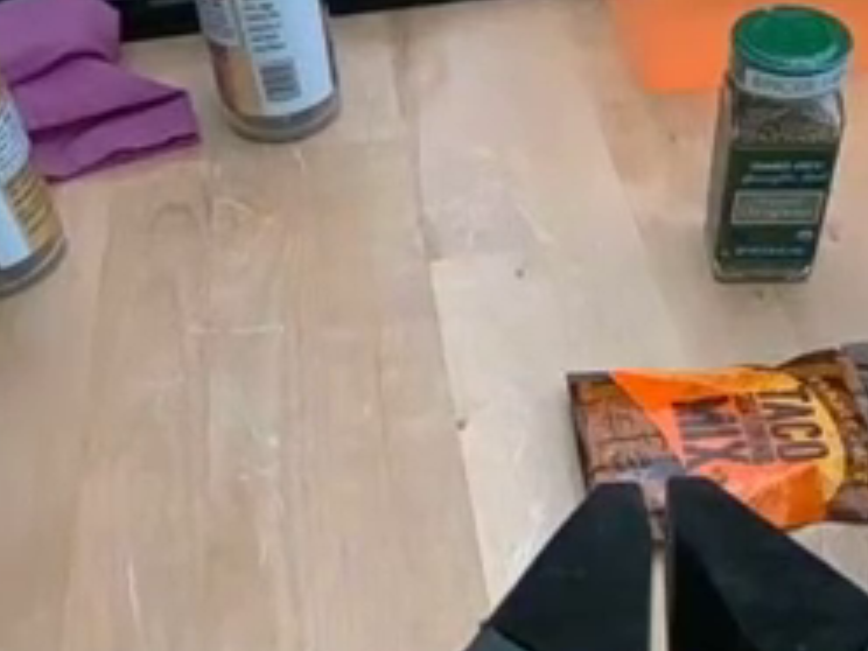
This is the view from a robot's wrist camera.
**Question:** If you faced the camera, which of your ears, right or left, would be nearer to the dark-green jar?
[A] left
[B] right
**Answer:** [A]

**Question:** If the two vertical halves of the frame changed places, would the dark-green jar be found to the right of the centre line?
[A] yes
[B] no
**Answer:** [B]

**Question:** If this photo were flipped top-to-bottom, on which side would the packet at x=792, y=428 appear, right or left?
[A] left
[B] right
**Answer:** [B]

